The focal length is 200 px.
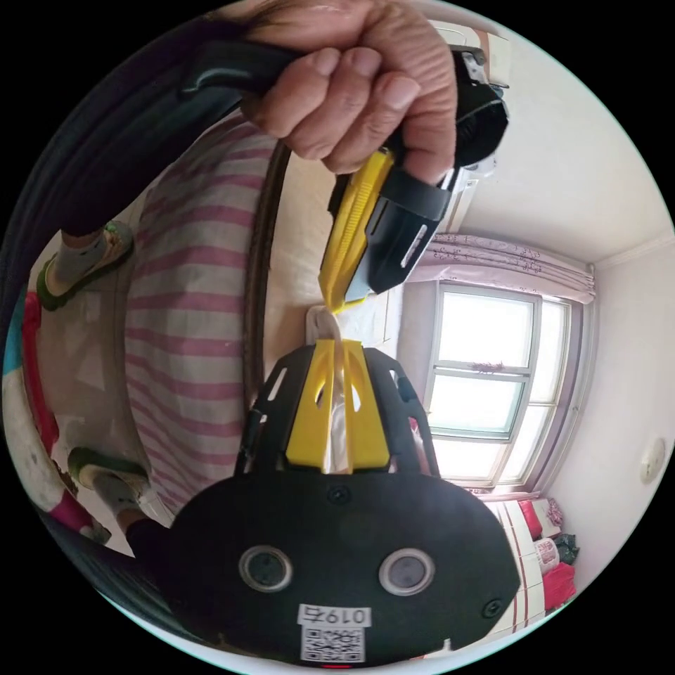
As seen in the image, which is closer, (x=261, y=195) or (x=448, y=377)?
(x=261, y=195)

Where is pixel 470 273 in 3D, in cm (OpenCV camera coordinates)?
(172.3, -89.7, 216.9)

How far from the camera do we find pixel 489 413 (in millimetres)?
2591

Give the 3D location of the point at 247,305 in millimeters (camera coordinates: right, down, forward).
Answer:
(-92, -38, 188)

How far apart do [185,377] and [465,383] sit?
11.191 feet

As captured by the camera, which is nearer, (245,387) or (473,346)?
(245,387)

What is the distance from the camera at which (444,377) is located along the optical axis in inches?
111.90

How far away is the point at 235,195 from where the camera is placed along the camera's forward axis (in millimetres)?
164

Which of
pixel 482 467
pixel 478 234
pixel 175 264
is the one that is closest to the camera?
pixel 175 264

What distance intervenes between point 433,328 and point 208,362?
113.80 inches

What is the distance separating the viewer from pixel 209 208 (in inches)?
6.20

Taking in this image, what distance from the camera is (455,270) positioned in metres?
2.229

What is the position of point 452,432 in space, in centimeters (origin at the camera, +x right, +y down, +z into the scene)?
(191.6, 150.7, 280.1)

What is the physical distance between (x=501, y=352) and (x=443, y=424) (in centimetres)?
149.8

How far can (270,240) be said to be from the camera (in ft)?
0.567

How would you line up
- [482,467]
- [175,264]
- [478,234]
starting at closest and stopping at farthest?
1. [175,264]
2. [478,234]
3. [482,467]

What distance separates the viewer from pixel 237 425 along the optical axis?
0.653ft

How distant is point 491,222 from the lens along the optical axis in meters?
1.750

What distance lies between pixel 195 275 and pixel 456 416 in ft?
11.866

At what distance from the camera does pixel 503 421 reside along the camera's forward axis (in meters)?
2.499

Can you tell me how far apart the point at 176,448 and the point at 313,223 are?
37.3 cm

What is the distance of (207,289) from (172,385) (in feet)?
0.393

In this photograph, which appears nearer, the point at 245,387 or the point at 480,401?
the point at 245,387
